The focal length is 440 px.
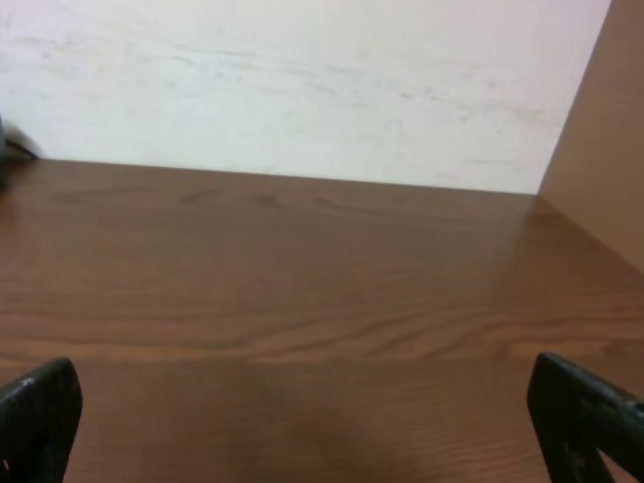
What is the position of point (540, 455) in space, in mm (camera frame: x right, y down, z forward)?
(138, 136, 286)

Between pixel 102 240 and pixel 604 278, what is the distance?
1.766ft

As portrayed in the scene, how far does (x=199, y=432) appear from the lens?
257 mm

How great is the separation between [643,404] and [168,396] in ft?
0.850

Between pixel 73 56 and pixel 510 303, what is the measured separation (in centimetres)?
53.9

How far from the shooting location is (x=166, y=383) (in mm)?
282

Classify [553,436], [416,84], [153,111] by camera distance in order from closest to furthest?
[553,436], [153,111], [416,84]

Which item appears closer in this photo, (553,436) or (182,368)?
(553,436)

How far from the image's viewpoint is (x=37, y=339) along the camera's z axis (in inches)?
11.54

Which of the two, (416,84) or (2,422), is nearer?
(2,422)

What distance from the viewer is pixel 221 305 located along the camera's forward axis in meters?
0.358

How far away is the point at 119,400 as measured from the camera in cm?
26.5

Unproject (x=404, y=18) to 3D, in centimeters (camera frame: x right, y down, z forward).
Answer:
(9.9, -27.1, 53.5)

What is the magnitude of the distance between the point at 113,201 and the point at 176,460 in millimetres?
323

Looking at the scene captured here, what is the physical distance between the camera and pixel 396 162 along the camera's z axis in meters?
0.632

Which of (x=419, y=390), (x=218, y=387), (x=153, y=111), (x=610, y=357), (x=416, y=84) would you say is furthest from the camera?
(x=416, y=84)

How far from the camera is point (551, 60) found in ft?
1.967

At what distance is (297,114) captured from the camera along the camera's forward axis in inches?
22.38

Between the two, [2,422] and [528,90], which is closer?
[2,422]

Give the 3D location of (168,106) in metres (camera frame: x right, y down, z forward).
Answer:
(-0.190, -0.167, 0.531)

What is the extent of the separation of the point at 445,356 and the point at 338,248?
16.3 cm

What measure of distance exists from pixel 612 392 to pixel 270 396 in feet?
0.786

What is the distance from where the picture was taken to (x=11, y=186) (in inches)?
18.27
